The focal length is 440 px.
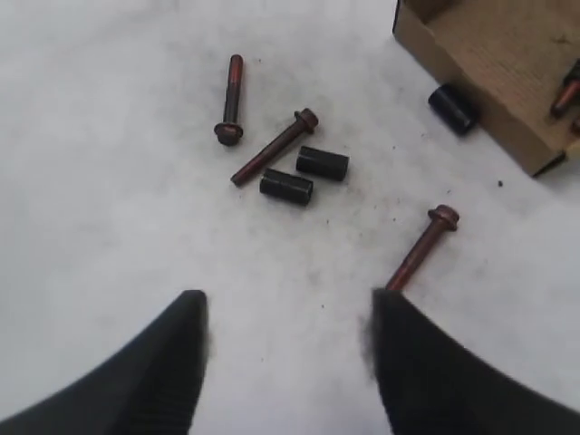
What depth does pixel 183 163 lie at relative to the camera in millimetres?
323

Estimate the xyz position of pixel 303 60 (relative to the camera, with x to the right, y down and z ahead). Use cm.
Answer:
(0.9, -10.6, 34.2)

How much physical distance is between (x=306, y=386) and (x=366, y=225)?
0.108 metres

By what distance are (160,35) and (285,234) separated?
0.195 m

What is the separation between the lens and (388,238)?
29.4cm

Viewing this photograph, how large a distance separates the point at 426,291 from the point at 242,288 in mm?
118

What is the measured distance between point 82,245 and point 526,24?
359 millimetres

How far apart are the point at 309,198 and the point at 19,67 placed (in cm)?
26.2

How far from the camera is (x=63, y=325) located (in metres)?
0.294

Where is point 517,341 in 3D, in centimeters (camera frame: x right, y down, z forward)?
(13.5, 8.6, 26.9)

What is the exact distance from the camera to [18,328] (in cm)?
29.5

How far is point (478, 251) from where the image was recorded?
0.942 ft

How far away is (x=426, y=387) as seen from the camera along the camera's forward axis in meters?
0.082

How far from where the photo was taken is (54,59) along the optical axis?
36.2 cm

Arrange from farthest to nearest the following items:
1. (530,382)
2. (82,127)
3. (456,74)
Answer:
1. (82,127)
2. (456,74)
3. (530,382)

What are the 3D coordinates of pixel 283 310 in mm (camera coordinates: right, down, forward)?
(-5, 72, 285)

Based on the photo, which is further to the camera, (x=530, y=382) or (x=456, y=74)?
(x=456, y=74)

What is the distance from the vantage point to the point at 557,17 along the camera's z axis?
0.333 m

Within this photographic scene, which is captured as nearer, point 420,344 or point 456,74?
point 420,344

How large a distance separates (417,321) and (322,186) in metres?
0.215

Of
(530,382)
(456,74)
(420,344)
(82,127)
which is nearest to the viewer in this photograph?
(420,344)

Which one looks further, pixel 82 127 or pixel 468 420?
pixel 82 127

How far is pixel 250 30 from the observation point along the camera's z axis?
355 millimetres
